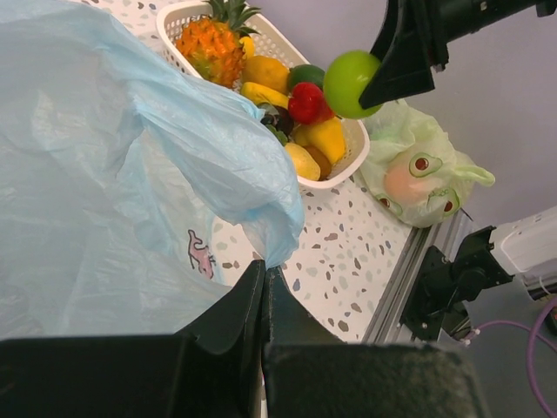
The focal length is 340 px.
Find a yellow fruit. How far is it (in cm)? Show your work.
Position in the image: (267, 71)
Edges: (264, 85), (272, 58)
Size in pixels = sqrt((272 - 264)**2 + (85 - 58)**2) = 28 px
Actual size ~ 5.0 cm
Distance = focal length * actual size / size in pixels = 340 * 5.0 / 28 = 60.7 cm
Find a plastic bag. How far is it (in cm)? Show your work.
Position in the image: (414, 171)
Edges: (380, 201), (446, 133)
Size in pixels = sqrt((446 - 380)**2 + (201 - 133)**2) = 95 px
Actual size ~ 17.3 cm
Distance = focal length * actual size / size in pixels = 340 * 17.3 / 95 = 61.9 cm
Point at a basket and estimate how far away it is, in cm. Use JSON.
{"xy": [271, 43], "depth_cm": 60.8}
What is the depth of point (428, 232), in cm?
69.2
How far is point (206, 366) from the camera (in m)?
0.04
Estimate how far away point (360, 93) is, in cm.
39.6
